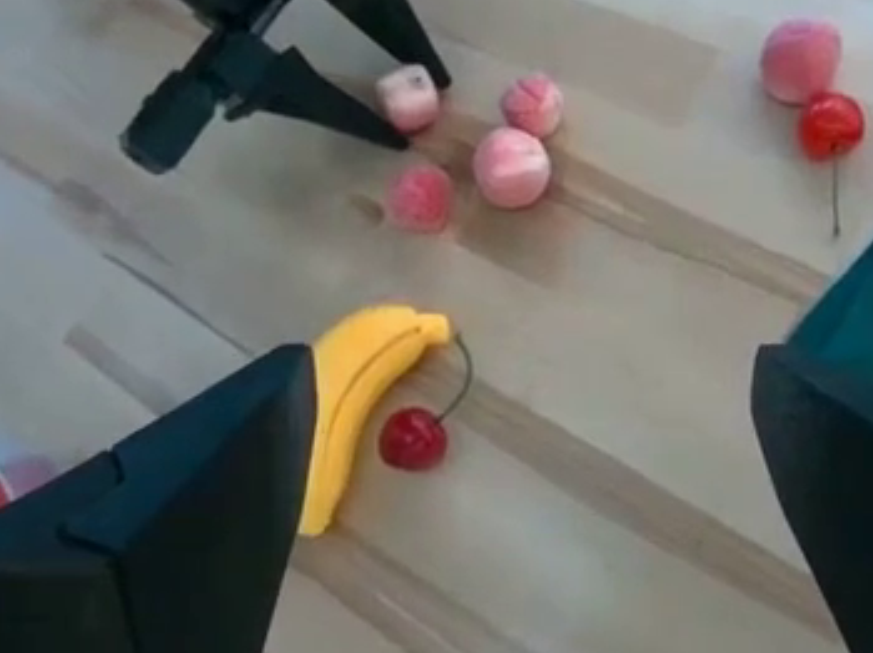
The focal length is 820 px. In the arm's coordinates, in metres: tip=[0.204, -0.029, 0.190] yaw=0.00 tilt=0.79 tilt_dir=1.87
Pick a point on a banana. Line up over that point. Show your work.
Banana: at (375, 342)
Spot straight below the gripper: (676, 503)
Gap right in the image ≈ -0.107 m
Gap up in the image ≈ 0.060 m
Image right, in the arm's axes = (cos(yaw), sin(yaw)) = (cos(0.00), sin(0.00)) = (1.000, 0.000)
Image up, in the arm's axes = (-sin(yaw), cos(yaw)) = (0.000, 1.000)
Move = gap right · image right + gap up · image up = -0.107 · (1.000, 0.000) + 0.060 · (0.000, 1.000) = (-0.107, 0.060) m
New position = tip + move = (0.204, -0.029) + (-0.107, 0.060) = (0.097, 0.031) m
Distance to move = √((-0.107)² + 0.060²) = 0.123 m
Already lined up (within 0.02 m)? 0.123 ≥ 0.02, so no
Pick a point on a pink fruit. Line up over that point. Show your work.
Pink fruit: at (510, 158)
Spot straight below the gripper: (676, 503)
Gap right in the image ≈ -0.053 m
Gap up in the image ≈ 0.133 m
Image right, in the arm's axes = (cos(yaw), sin(yaw)) = (cos(0.00), sin(0.00)) = (1.000, 0.000)
Image up, in the arm's axes = (-sin(yaw), cos(yaw)) = (0.000, 1.000)
Move = gap right · image right + gap up · image up = -0.053 · (1.000, 0.000) + 0.133 · (0.000, 1.000) = (-0.053, 0.133) m
New position = tip + move = (0.204, -0.029) + (-0.053, 0.133) = (0.151, 0.104) m
Distance to move = √((-0.053)² + 0.133²) = 0.143 m
Already lined up (within 0.02 m)? 0.143 ≥ 0.02, so no
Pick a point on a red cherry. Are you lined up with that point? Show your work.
Red cherry: at (829, 118)
Spot straight below the gripper: (676, 503)
Gap right in the image ≈ 0.070 m
Gap up in the image ≈ 0.139 m
Image right, in the arm's axes = (cos(yaw), sin(yaw)) = (cos(0.00), sin(0.00)) = (1.000, 0.000)
Image up, in the arm's axes = (-sin(yaw), cos(yaw)) = (0.000, 1.000)
Move = gap right · image right + gap up · image up = 0.070 · (1.000, 0.000) + 0.139 · (0.000, 1.000) = (0.070, 0.139) m
New position = tip + move = (0.204, -0.029) + (0.070, 0.139) = (0.274, 0.110) m
Distance to move = √(0.070² + 0.139²) = 0.156 m
Lined up (within 0.02 m)? 0.156 ≥ 0.02, so no
